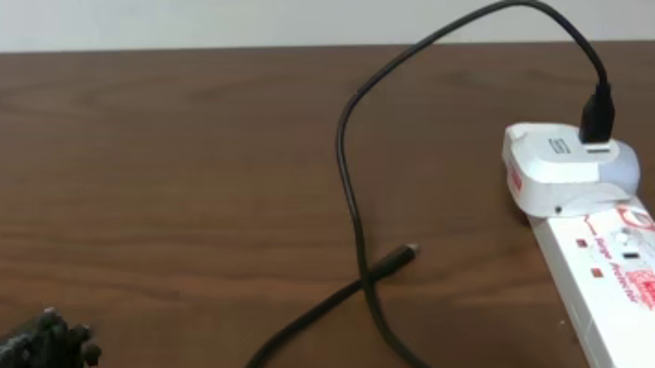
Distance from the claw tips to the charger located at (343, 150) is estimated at 349mm.
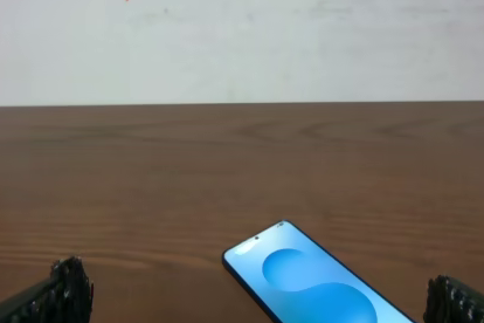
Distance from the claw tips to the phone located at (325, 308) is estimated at 201mm.
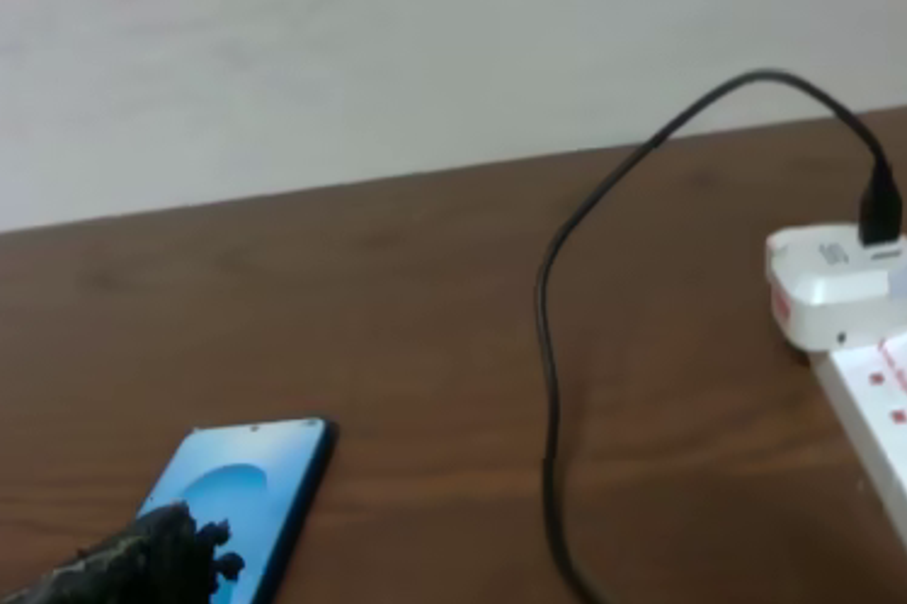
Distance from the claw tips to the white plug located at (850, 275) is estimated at 263mm.
